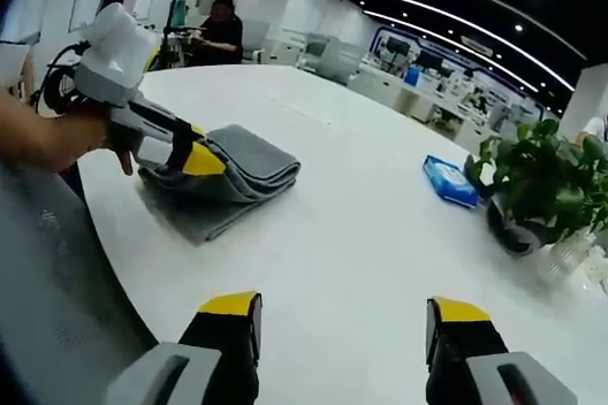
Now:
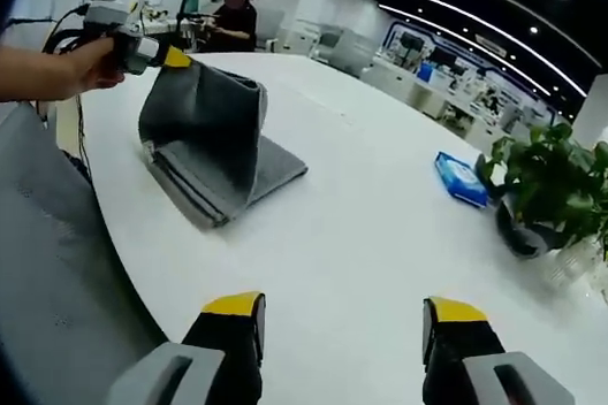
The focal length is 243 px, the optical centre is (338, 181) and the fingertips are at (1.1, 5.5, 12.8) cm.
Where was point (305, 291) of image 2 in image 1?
[301, 296]
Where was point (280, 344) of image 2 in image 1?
[277, 349]
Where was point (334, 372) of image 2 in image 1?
[332, 375]
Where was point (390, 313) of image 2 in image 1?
[387, 316]
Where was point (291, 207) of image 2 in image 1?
[284, 216]
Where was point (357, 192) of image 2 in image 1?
[347, 199]
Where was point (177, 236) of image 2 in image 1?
[171, 247]
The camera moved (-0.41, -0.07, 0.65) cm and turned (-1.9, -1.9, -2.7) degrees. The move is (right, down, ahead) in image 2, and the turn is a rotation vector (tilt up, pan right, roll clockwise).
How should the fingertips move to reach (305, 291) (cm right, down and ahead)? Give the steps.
In image 1: (301, 296)
Lens distortion: small
Corrected for the turn = (301, 296) rotated by (1.9, 1.9, 2.7) degrees = (305, 284)
Parallax in y = 284 - 291 = -7 px, too small to triangulate
Estimated depth ≈ 22.7 cm
Right of the camera ≈ -3.3 cm
Down from the camera ≈ 11.2 cm
Offset = (right, down, depth) - fingertips = (-3.3, 11.2, 22.7) - (1.1, 5.5, 12.8) = (-4.4, 5.7, 9.9) cm
Between the fingers? no
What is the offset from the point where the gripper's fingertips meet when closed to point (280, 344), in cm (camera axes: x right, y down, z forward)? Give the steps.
In image 1: (277, 349)
Lens distortion: too large to triangulate
Estimated depth ≈ 17.3 cm
Right of the camera ≈ -5.1 cm
Down from the camera ≈ 14.3 cm
Offset = (right, down, depth) - fingertips = (-5.1, 14.3, 17.3) - (1.1, 5.5, 12.8) = (-6.2, 8.8, 4.5) cm
Between the fingers? no
